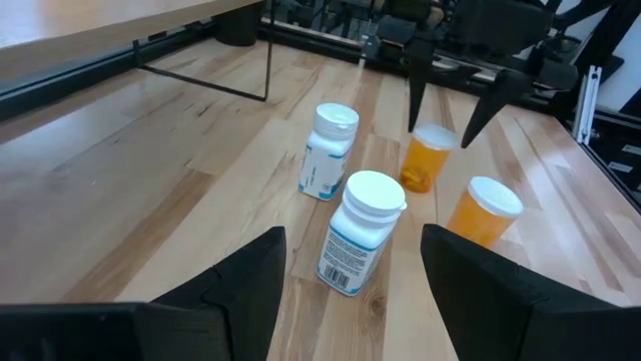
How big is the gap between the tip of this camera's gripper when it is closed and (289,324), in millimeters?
134

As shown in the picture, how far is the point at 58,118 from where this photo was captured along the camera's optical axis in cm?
34.7

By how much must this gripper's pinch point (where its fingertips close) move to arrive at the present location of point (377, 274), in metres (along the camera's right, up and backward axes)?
(0.033, -0.055, -0.154)

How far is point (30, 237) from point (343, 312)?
0.756 feet

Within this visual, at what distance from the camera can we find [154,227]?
0.258 metres

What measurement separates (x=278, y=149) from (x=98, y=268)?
0.211m

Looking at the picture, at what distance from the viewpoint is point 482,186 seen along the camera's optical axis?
26.4 cm

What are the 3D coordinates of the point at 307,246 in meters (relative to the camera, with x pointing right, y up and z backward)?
(-0.013, -0.052, -0.273)

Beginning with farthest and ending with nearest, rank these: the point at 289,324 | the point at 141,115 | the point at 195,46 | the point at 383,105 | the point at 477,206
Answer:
the point at 195,46
the point at 383,105
the point at 141,115
the point at 477,206
the point at 289,324

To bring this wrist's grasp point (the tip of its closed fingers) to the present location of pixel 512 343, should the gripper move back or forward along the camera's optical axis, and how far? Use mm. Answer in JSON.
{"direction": "back", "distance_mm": 47}

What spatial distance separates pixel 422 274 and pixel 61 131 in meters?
0.381

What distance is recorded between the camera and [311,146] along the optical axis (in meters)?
0.294

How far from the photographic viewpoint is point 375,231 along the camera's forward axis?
207 mm

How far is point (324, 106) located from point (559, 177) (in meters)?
0.377

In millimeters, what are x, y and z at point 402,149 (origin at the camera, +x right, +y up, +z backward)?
(105, 45, -434)

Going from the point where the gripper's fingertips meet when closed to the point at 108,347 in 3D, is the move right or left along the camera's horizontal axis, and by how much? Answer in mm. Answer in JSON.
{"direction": "left", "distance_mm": 34}

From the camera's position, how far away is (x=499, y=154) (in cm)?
47.9

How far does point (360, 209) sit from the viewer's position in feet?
0.664

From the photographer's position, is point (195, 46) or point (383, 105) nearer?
point (383, 105)

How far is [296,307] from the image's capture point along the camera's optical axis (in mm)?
227

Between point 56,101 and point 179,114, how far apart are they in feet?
0.444

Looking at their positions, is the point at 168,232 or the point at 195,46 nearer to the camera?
the point at 168,232

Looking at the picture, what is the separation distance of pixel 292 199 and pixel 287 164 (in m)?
0.058

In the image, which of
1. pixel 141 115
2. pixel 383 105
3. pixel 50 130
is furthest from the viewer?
pixel 383 105

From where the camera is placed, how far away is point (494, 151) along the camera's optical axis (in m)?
0.485

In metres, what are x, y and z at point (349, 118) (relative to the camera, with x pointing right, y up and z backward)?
(0.022, 0.057, -0.286)

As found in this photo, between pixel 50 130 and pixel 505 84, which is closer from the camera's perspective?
pixel 505 84
